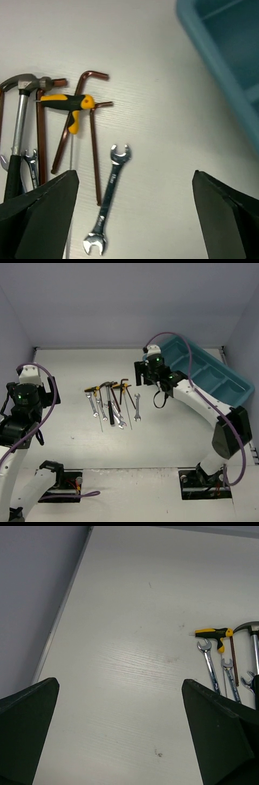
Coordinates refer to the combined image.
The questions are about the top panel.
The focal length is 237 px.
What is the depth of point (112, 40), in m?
0.349
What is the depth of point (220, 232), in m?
0.098
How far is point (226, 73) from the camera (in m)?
0.240
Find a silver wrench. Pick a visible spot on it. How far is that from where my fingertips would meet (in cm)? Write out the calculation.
Where the fingertips would meet: at (134, 176), depth ≈ 14.9 cm
Silver wrench: at (108, 200), depth ≈ 32.6 cm
Forward = object depth − fingertip depth = 32.6 − 14.9 = 17.7 cm
Right of the fingertips ≈ -3.5 cm
Down from the fingertips ≈ 5.9 cm
Total distance = √(forward² + right² + down²) = √(17.7² + (-3.5)² + 5.9²) = 19.0 cm
